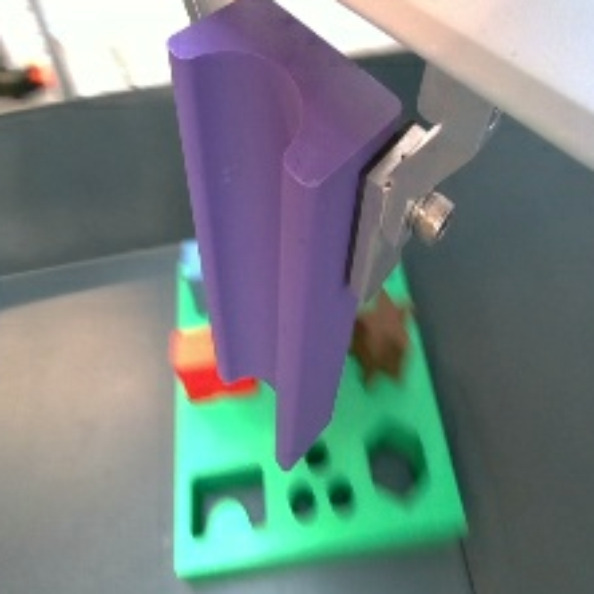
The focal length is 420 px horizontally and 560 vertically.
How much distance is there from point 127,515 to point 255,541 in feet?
0.457

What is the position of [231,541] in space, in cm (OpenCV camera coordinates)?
(-5.2, 14.4, 32.9)

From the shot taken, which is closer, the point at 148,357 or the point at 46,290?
the point at 148,357

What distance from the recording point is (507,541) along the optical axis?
1.109ft

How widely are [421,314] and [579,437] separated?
165 millimetres

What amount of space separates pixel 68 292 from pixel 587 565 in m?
0.534

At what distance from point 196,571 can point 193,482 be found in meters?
0.052

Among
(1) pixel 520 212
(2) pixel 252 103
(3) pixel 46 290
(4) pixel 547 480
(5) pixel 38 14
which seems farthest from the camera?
(3) pixel 46 290

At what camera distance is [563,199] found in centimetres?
35.5

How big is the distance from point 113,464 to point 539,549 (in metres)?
0.371

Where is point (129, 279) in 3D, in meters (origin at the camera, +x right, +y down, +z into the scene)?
(-0.203, -0.016, 0.498)

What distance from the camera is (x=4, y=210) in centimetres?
45.3

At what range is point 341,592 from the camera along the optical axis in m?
0.358

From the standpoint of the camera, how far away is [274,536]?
12.99 inches

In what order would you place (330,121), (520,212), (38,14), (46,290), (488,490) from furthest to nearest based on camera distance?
(46,290), (38,14), (520,212), (488,490), (330,121)

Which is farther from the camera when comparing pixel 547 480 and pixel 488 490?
pixel 488 490

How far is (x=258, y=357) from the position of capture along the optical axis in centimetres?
21.7

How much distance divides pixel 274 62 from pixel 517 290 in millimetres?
327

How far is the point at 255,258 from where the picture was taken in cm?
17.1

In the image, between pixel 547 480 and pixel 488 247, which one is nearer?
pixel 547 480

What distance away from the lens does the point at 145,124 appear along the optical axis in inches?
16.53

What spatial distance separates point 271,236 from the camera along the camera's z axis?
16.3 cm

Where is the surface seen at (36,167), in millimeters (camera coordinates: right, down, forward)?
(-279, -104, 429)
